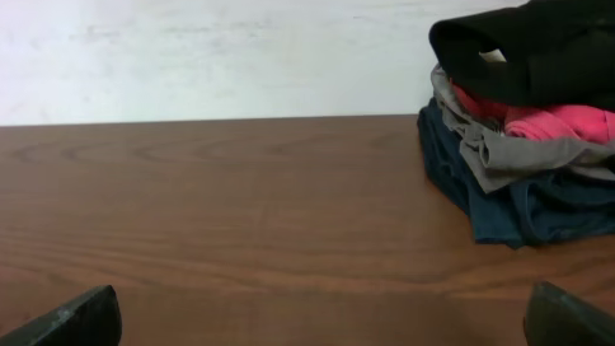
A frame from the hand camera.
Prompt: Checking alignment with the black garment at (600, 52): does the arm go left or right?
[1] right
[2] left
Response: [1] right

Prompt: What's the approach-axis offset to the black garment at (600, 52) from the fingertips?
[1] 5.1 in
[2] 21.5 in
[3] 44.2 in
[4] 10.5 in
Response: [4] 10.5 in

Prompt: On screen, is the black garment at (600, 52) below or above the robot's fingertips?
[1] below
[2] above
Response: [2] above

